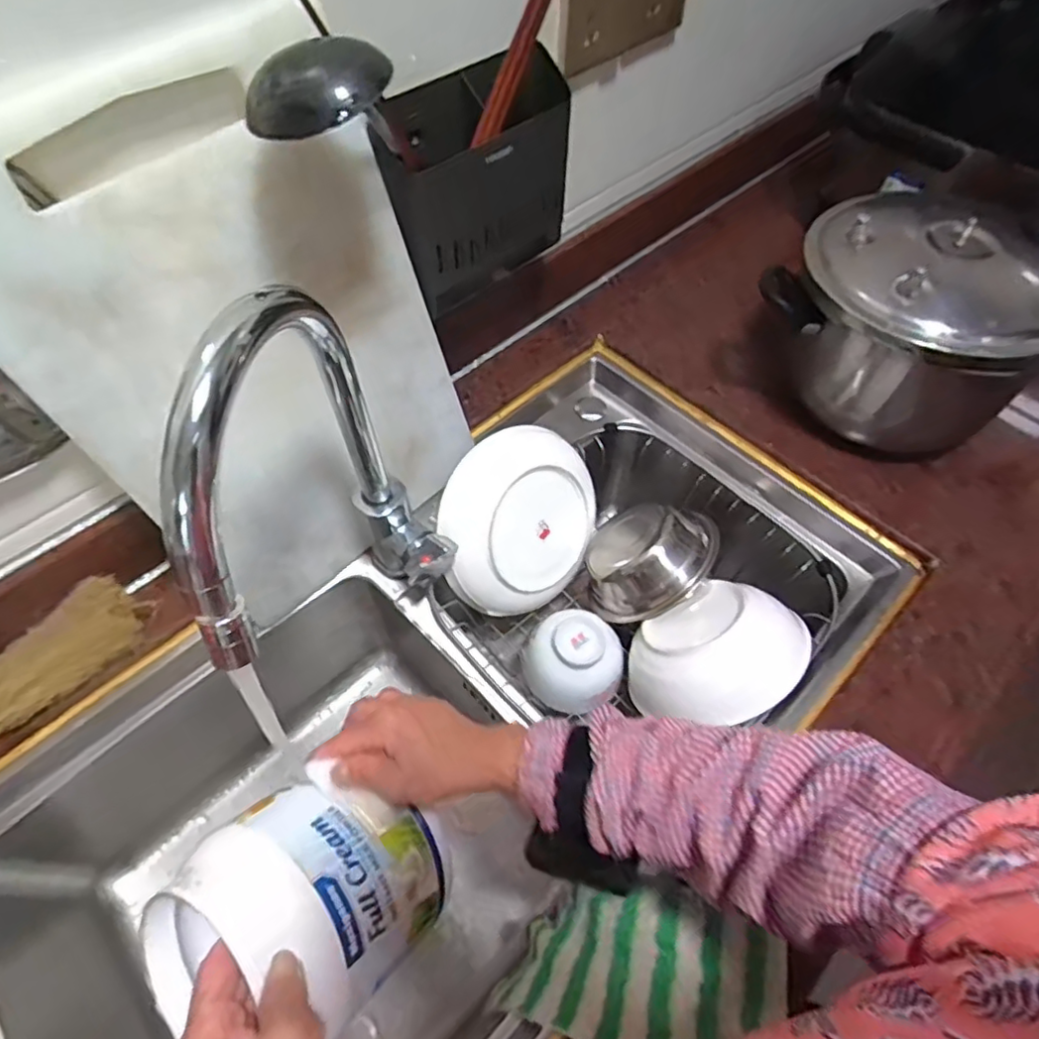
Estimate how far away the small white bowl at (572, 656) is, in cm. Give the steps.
Opposite edges: (572, 609), (572, 715)
Physical span: about 11.3 cm
Span in pixels = 715 - 609 = 106 px
Focal length: about 620 px
Depth = focal length * physical span / span in pixels = 620 * 11.3 / 106 = 66.1 cm
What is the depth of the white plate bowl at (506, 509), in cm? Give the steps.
Opposite edges: (514, 426), (514, 617)
Physical span: about 20.2 cm
Span in pixels = 617 - 426 = 191 px
Depth = focal length * physical span / span in pixels = 620 * 20.2 / 191 = 65.6 cm
